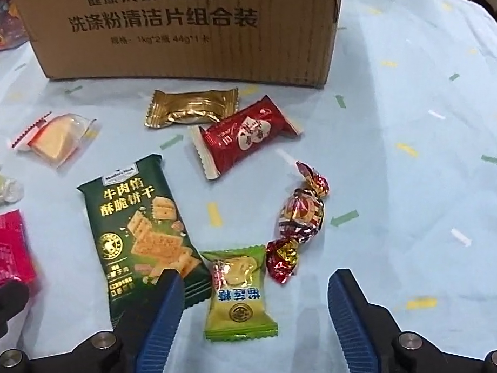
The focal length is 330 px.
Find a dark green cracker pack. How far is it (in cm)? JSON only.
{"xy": [140, 230], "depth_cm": 15.5}
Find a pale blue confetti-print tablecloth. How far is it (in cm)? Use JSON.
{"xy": [467, 165], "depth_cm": 18.6}
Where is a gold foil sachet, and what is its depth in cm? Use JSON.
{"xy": [192, 106], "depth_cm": 20.4}
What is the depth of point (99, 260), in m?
0.156
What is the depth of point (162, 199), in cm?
16.5
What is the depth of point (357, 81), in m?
0.230
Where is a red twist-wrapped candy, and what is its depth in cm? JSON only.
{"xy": [300, 219], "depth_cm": 15.0}
